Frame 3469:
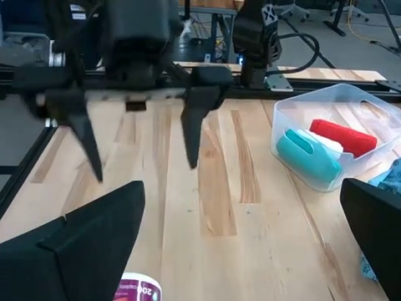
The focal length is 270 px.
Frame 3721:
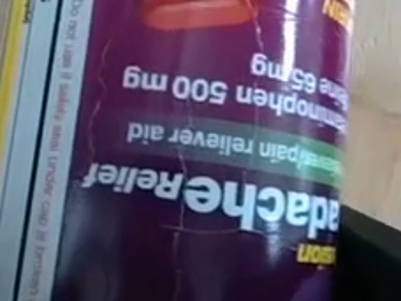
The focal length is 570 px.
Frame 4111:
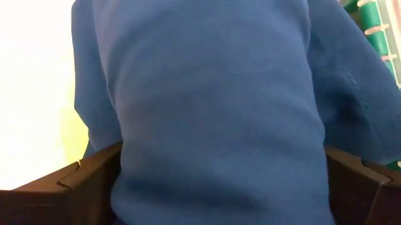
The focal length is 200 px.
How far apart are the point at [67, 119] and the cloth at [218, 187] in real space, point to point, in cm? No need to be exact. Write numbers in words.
Thirteen centimetres

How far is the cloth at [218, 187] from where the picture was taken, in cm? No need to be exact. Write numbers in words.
Six centimetres

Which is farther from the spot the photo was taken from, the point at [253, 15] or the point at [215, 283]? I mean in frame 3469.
The point at [253, 15]

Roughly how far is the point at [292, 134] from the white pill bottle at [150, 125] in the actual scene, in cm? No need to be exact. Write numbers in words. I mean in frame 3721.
Two centimetres

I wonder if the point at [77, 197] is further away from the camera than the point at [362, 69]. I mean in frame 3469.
No

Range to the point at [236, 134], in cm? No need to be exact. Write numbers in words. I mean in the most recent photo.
Six centimetres

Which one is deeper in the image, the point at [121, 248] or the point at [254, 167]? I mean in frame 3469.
The point at [254, 167]

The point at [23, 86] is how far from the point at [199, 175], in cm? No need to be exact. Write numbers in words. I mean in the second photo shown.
Three centimetres

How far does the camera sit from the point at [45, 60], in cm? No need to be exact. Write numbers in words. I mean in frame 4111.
Fifteen centimetres

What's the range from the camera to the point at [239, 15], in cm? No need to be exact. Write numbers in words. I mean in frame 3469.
Forty-nine centimetres

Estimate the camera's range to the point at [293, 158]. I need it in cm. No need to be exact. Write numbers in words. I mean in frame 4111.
Six centimetres

